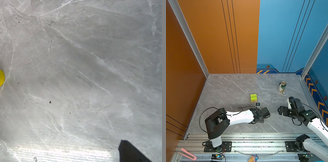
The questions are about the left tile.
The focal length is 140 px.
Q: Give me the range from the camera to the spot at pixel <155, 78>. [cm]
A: about 20.2cm
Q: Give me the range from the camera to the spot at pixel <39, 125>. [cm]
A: about 21.7cm
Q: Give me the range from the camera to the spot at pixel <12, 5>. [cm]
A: about 22.3cm
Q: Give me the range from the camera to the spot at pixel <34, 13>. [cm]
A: about 21.9cm
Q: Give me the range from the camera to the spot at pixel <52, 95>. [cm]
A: about 21.5cm
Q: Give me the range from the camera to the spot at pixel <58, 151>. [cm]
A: about 21.4cm
